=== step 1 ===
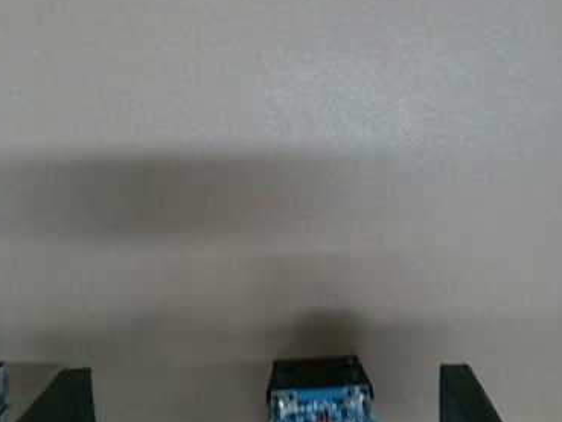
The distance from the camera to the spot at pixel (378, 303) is 21.8 cm.
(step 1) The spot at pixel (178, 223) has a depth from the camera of 21.5 cm.
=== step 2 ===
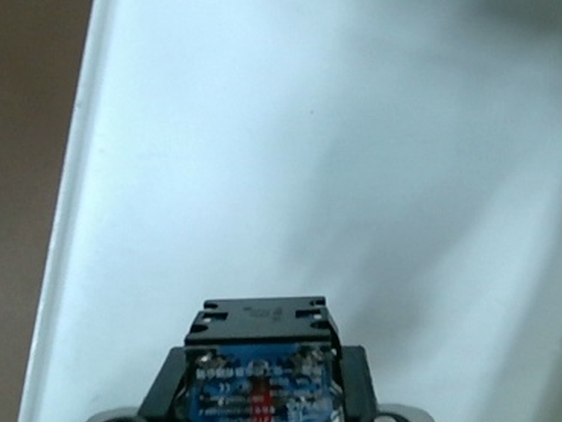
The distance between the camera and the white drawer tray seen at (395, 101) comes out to 22.9 cm.
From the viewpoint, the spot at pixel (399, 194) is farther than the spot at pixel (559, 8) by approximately 3.3 cm.
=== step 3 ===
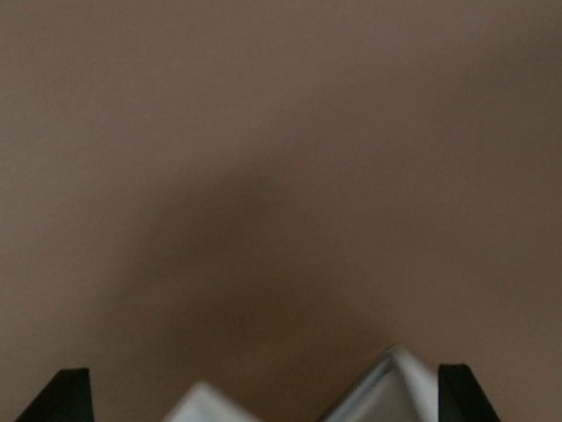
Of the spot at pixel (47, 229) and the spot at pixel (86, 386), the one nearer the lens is the spot at pixel (86, 386).
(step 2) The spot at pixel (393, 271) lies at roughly 25.1 cm from the camera.
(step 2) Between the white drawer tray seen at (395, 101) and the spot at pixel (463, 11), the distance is 4.2 cm.
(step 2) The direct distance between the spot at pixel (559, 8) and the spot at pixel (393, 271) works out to 12.2 cm.
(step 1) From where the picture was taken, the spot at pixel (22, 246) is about 21.6 cm away.
